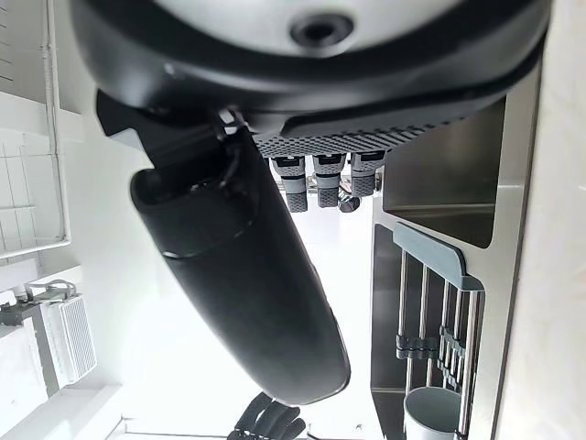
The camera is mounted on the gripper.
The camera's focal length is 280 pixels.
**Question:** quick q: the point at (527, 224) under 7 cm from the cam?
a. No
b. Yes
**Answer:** a.

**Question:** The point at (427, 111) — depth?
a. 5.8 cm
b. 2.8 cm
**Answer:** a.

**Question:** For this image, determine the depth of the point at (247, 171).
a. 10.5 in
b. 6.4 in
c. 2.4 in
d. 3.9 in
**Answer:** c.

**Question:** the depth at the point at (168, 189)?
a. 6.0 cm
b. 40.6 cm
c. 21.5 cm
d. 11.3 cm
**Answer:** a.

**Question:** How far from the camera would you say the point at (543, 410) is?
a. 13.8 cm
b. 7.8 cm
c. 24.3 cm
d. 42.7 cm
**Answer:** a.

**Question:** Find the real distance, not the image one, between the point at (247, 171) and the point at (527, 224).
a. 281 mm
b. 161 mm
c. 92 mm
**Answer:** b.

